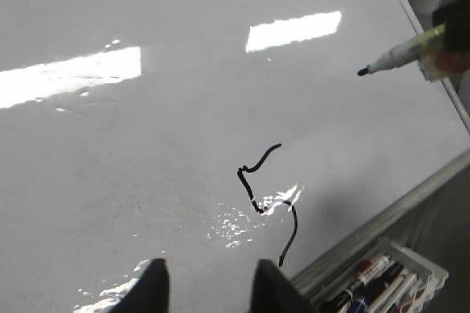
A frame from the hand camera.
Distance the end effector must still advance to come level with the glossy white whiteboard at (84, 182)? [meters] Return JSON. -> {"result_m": 0.159}
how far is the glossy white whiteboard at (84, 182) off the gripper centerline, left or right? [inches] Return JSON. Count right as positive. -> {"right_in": -3.3}
